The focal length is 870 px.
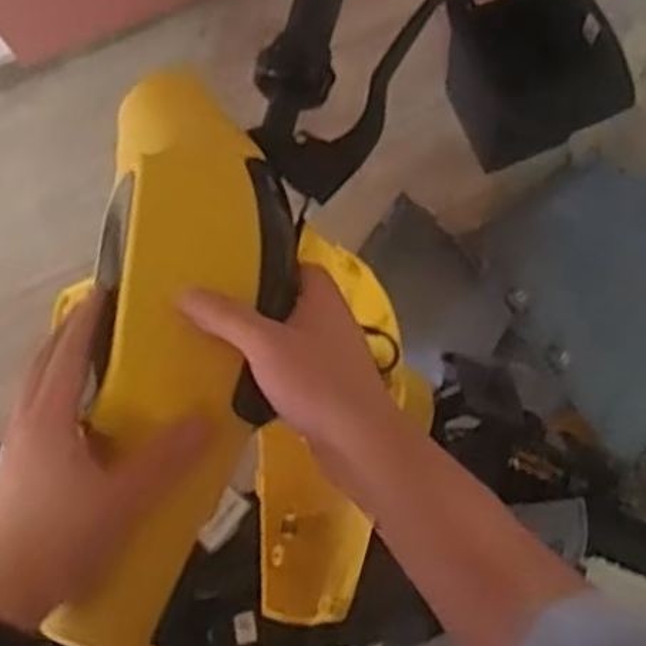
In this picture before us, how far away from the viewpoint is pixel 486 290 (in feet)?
4.561

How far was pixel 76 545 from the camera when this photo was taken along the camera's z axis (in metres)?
0.446

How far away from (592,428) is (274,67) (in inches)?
38.65

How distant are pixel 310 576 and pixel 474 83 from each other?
3.318ft

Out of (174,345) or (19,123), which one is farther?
(19,123)

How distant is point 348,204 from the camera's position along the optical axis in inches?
61.81

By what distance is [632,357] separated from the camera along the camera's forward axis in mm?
1429

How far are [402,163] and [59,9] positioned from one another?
809mm

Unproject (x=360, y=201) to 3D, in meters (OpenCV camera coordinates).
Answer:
(0.068, -0.222, 1.566)

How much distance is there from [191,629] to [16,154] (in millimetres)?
889

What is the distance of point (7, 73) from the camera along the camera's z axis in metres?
1.592

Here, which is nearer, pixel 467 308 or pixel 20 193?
pixel 467 308

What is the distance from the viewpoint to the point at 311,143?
570mm

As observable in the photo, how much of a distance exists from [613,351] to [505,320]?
0.730ft

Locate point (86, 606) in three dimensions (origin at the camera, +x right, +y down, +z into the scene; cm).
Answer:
(-11.8, 14.0, 45.8)

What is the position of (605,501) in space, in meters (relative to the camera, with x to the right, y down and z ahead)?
(0.404, 0.251, 1.262)

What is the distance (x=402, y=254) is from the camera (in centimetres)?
143.2

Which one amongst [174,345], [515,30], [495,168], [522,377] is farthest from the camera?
[495,168]

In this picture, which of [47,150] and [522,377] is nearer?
[522,377]

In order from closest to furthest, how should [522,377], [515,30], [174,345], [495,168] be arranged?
[174,345] < [522,377] < [515,30] < [495,168]

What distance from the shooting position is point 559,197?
60.03 inches

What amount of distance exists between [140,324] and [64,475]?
0.084 m

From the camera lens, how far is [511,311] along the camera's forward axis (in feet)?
4.491
